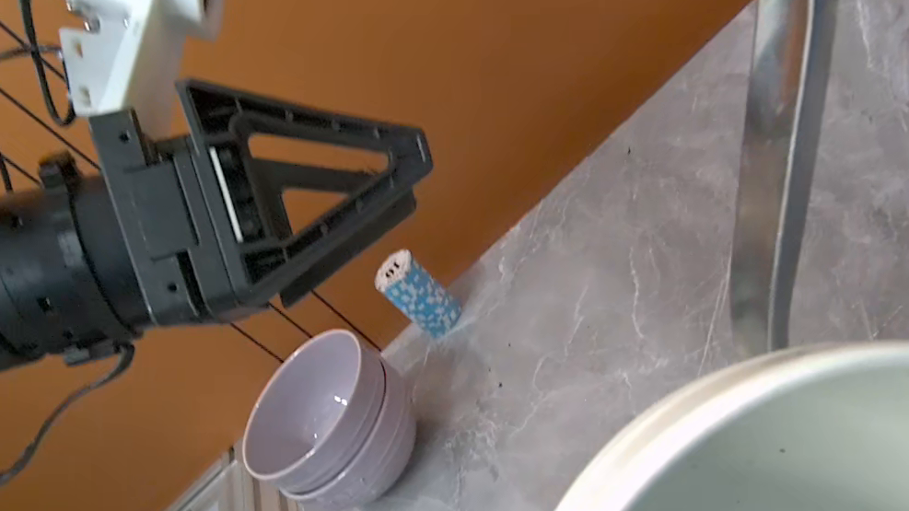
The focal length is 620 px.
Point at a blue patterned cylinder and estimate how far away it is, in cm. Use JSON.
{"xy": [424, 289], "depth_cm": 51.8}
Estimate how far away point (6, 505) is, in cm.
58.1
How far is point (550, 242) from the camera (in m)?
0.534
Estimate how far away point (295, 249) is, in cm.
20.4
